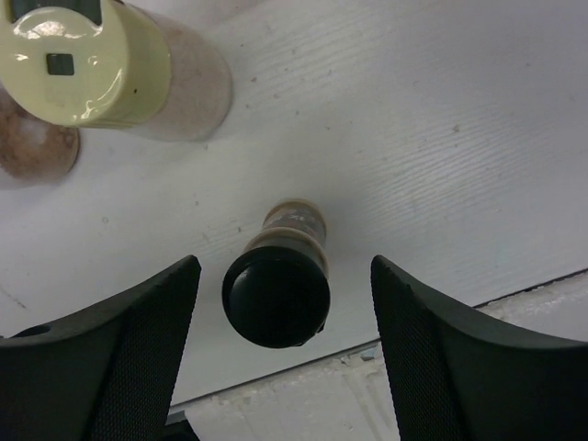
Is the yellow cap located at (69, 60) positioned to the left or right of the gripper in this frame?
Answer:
left
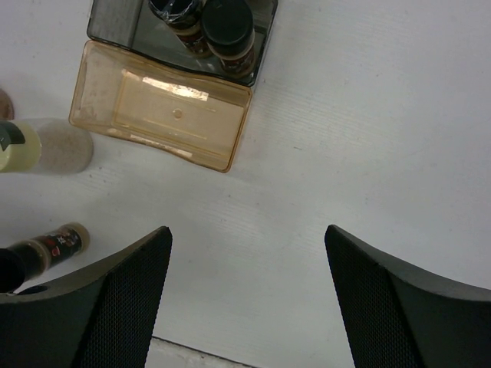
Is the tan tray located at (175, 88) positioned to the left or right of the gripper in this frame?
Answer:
left
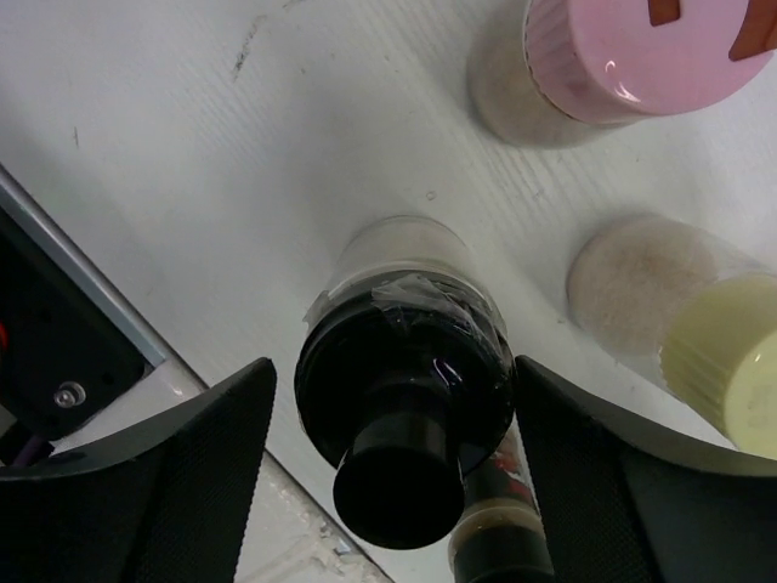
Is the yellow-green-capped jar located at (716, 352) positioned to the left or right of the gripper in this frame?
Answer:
right
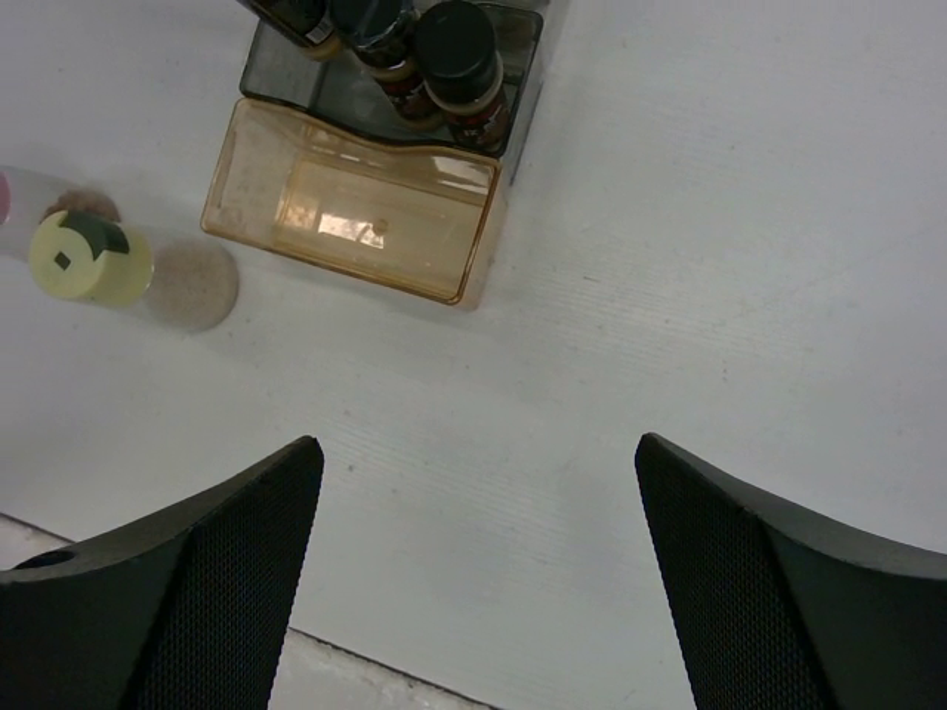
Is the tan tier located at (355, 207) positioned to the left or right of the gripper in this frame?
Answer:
left
